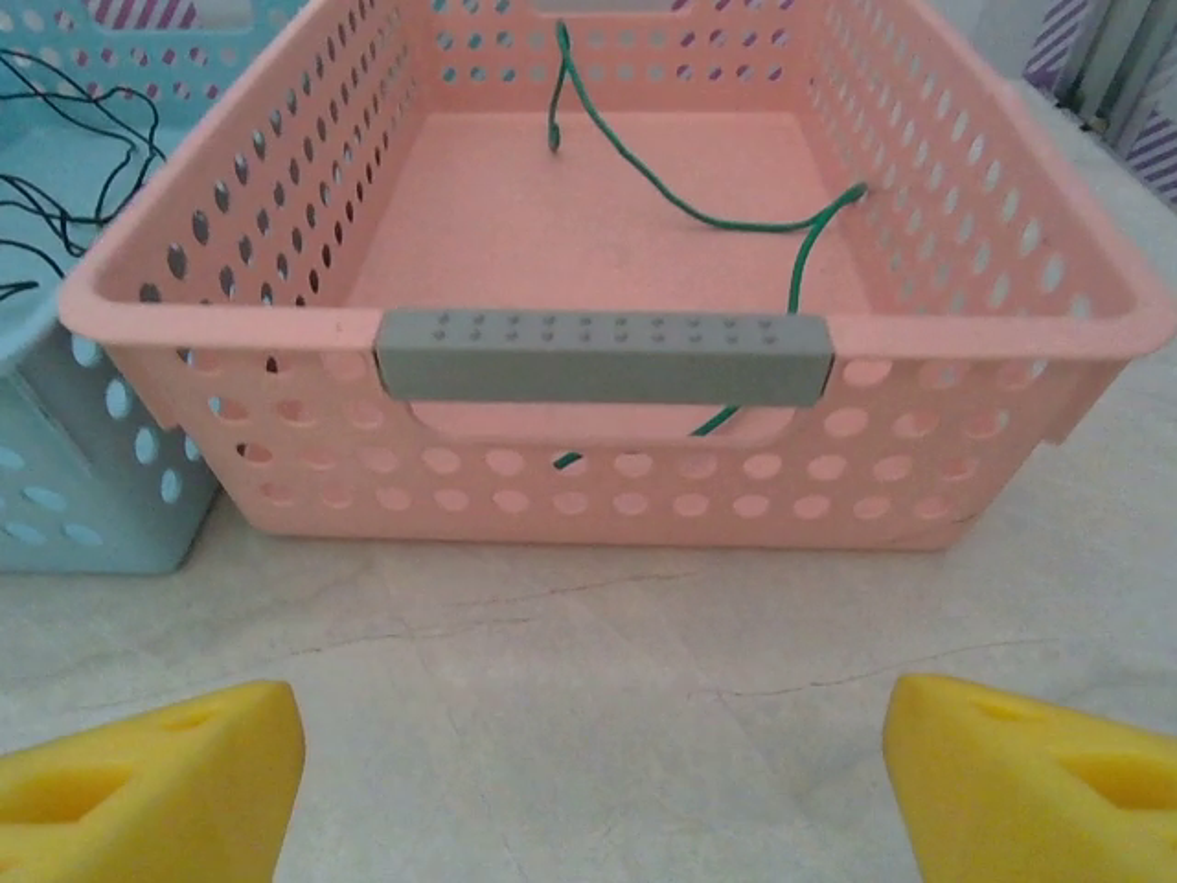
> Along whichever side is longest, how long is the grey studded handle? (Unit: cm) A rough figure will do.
Best guess, 8 centimetres.
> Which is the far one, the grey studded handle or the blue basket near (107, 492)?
I think the blue basket.
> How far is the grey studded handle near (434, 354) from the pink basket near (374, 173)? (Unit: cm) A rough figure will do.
Roughly 20 centimetres.
